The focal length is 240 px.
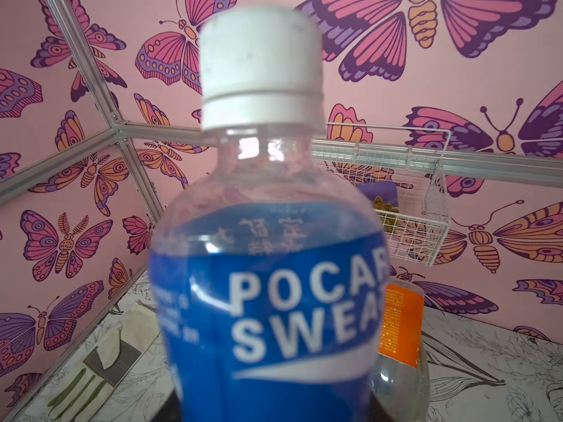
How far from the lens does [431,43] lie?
0.349 m

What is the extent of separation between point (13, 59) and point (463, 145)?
0.862m

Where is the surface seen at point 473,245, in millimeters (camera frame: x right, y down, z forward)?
(391, 66, 508)

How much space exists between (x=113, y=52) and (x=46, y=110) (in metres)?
0.194

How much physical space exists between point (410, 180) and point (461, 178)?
0.255ft

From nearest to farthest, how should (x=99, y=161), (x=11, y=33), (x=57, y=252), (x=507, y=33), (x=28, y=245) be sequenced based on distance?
(x=507, y=33)
(x=11, y=33)
(x=28, y=245)
(x=57, y=252)
(x=99, y=161)

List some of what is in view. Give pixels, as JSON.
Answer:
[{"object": "white wire basket", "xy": [409, 204]}]

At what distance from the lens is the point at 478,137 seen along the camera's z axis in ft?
1.305

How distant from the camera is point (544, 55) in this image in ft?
1.053

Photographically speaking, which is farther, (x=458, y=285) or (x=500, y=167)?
(x=458, y=285)

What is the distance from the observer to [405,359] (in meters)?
0.273

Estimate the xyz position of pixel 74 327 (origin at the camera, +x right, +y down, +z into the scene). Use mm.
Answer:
(-593, 311, 653)

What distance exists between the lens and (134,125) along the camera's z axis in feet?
2.052

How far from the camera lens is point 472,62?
347mm

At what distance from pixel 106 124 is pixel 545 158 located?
3.046ft

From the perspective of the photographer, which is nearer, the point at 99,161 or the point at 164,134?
the point at 164,134

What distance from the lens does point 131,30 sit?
0.485 metres

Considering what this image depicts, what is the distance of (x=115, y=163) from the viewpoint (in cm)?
68.1
